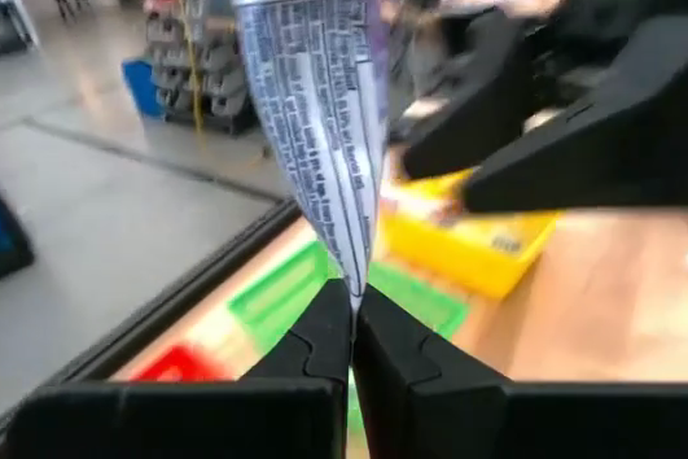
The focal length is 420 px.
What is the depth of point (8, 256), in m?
2.016
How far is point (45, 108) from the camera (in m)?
4.282
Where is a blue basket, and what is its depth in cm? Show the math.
Position in the image: (135, 68)
Edges: (134, 60), (149, 116)
Size in pixels = sqrt((149 - 134)^2 + (116 - 60)^2) = 58 px
Actual size ≈ 47.9 cm
Depth = focal length * actual size / size in pixels = 420 * 47.9 / 58 = 346.9 cm
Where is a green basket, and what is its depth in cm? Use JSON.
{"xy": [268, 307], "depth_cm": 35.6}
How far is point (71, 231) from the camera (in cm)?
229.3
